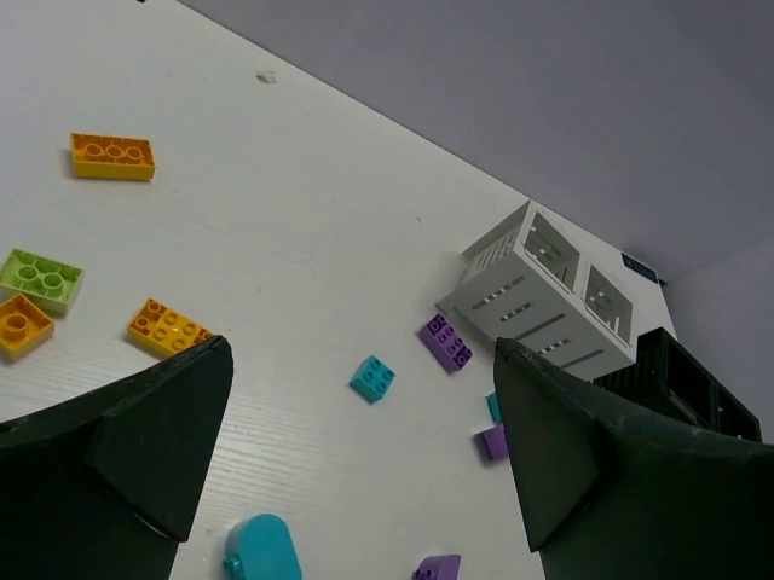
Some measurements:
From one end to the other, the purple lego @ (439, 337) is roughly 6.1 cm.
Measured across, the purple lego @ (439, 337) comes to 3.5 cm.
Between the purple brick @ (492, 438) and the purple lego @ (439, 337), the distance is 11.9 cm.
